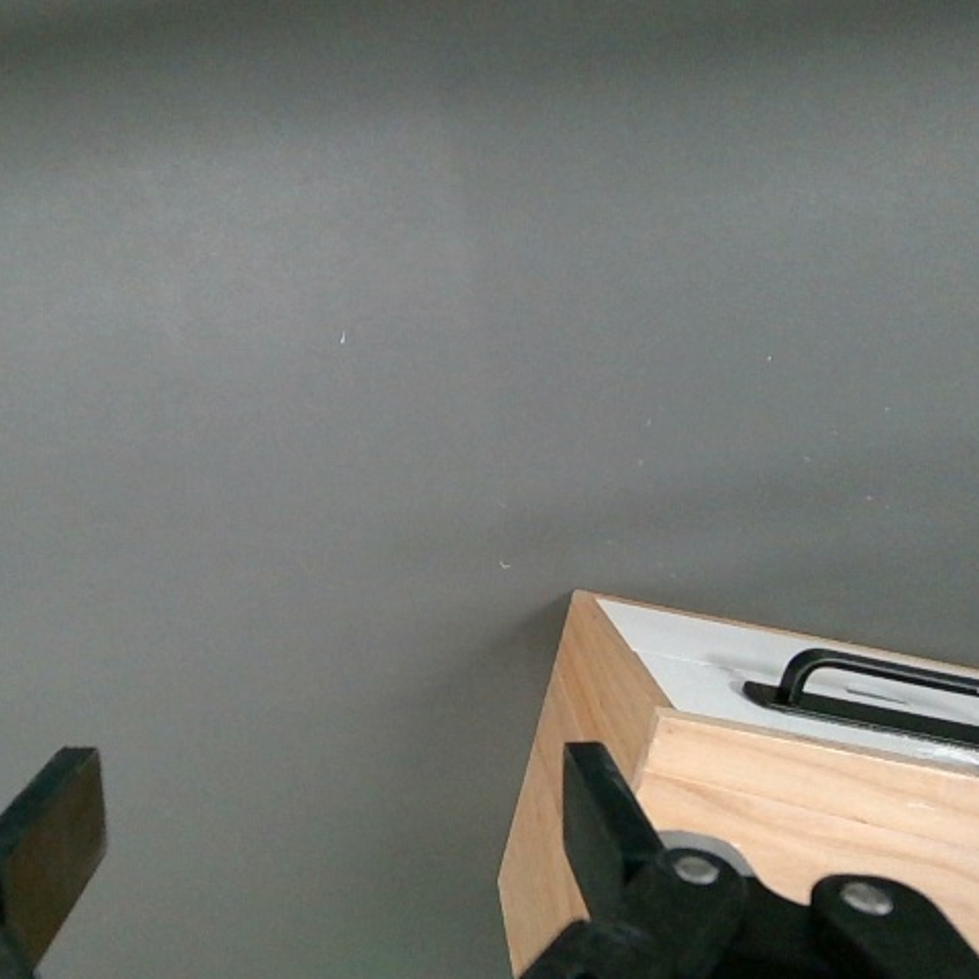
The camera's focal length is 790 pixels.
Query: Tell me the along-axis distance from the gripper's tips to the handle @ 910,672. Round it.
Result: About 26 cm
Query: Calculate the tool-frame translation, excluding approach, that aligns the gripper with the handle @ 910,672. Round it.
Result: 30 cm right, 6 cm down
